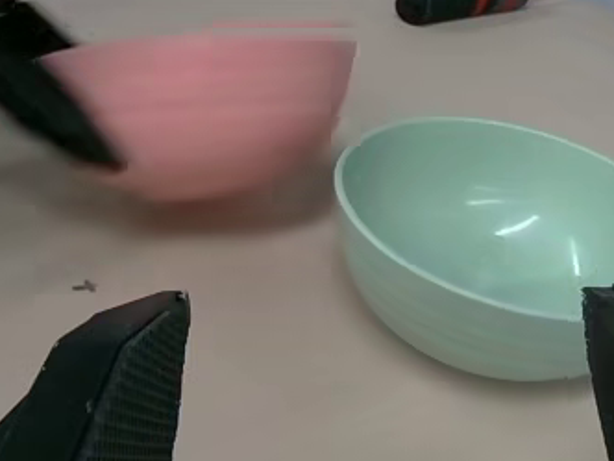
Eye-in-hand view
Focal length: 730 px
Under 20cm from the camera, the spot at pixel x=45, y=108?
No
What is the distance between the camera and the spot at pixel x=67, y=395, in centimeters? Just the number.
6.9
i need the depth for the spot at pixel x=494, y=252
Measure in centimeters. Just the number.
30.6
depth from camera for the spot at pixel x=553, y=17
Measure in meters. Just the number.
0.677
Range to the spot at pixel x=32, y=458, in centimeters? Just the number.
6.3
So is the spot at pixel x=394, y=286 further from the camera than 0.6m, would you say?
No
